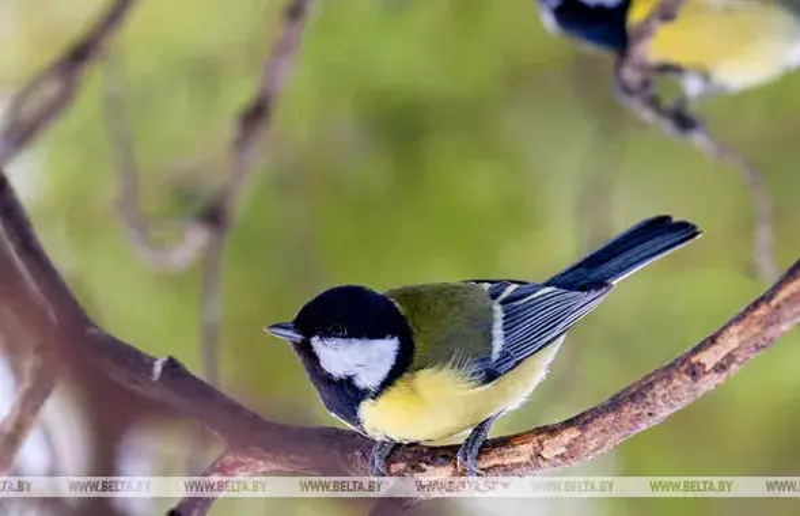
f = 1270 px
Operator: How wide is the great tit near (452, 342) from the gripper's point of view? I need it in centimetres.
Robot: It's about 5.8cm across.
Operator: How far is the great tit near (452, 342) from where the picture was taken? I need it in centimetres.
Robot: Approximately 39.2cm.
